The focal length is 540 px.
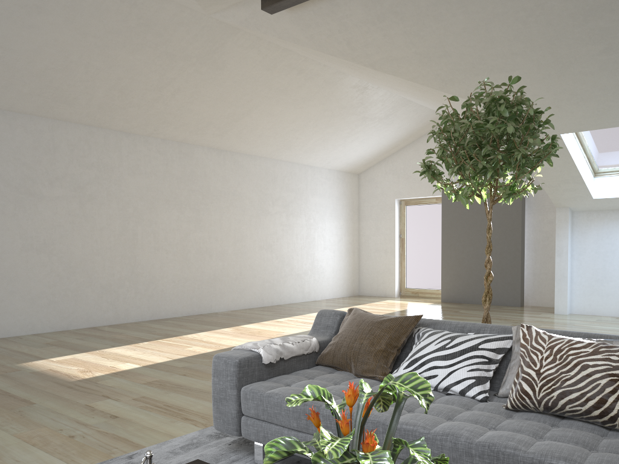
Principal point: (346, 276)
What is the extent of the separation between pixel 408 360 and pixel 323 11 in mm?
4337

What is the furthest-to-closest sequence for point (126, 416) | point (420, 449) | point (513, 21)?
point (513, 21) > point (126, 416) > point (420, 449)

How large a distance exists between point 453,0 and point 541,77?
1401 millimetres

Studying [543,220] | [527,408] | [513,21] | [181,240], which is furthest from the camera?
[543,220]

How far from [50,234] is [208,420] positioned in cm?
491

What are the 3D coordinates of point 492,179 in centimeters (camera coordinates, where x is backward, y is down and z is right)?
(-298, -54, 81)

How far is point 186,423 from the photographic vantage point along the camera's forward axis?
10.8ft

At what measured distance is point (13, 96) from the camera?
6.32 meters

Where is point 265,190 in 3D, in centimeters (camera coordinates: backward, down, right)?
(-995, -161, -151)

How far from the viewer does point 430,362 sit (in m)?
2.51

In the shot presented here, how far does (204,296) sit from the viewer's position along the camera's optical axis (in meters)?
8.93

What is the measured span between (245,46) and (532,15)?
349 cm

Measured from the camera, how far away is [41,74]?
6.11 m

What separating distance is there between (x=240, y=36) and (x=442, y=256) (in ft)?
19.1

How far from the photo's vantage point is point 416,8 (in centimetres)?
521

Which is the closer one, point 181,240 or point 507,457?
point 507,457

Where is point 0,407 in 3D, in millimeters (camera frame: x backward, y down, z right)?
(-3655, 893, -2359)

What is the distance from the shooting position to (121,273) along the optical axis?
7.76 m

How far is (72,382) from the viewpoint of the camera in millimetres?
4328

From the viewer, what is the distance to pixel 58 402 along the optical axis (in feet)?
12.4

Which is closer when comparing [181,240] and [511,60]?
[511,60]

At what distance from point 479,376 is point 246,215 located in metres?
7.77

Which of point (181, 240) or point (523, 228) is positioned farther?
point (523, 228)
